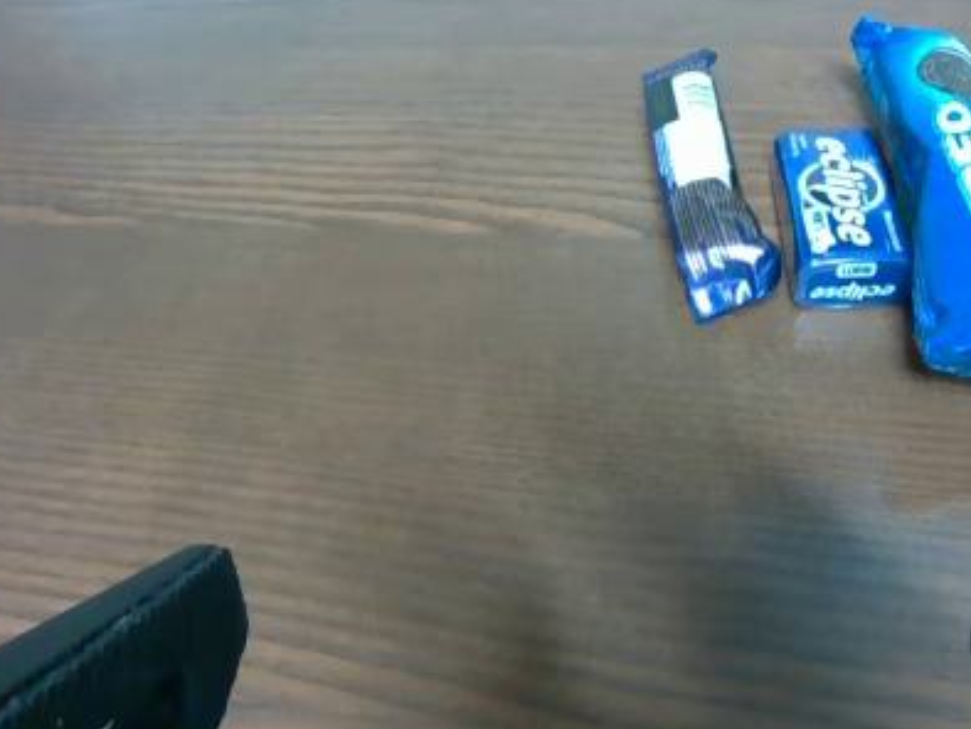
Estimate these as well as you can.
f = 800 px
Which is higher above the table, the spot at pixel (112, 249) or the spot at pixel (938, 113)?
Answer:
the spot at pixel (938, 113)
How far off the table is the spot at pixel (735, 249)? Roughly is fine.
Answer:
1 inch
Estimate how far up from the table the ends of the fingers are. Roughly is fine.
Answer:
5 inches
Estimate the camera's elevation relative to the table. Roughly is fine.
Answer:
9 inches
